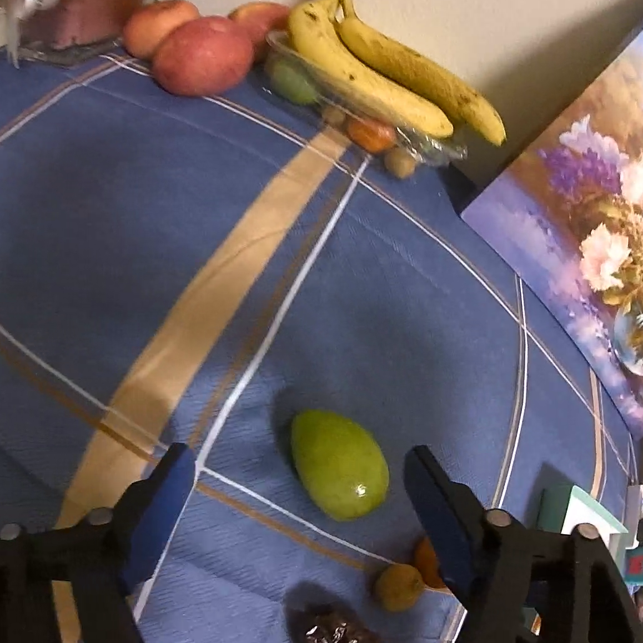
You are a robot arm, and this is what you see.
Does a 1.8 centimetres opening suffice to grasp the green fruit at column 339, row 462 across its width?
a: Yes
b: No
b

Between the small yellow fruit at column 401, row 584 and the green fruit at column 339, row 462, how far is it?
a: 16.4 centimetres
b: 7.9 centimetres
b

